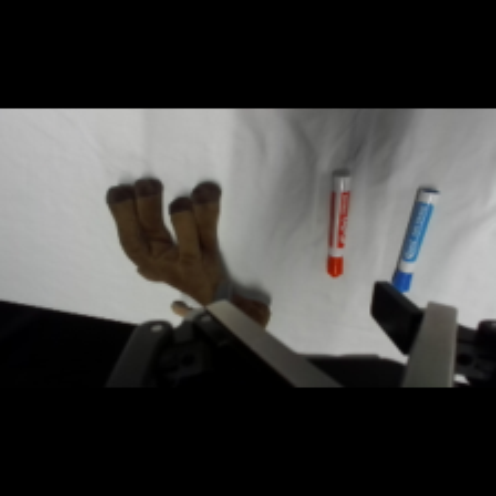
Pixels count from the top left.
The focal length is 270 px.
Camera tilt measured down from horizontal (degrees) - 66°
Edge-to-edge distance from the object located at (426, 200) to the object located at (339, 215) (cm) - 6.1 cm
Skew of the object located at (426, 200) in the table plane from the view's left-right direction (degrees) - 87°
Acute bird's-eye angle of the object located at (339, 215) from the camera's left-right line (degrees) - 87°
